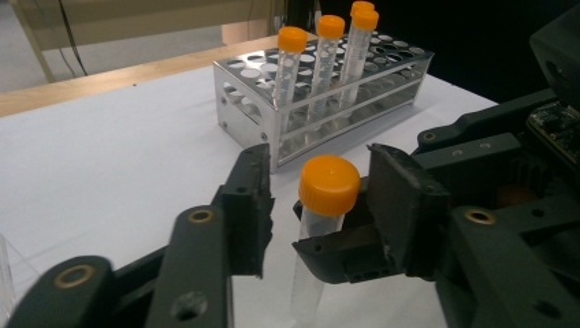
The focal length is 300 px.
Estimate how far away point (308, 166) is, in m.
0.11
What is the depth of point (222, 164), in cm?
28.7
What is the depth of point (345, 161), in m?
0.11
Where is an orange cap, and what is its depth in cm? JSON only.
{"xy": [331, 178], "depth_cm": 10.2}
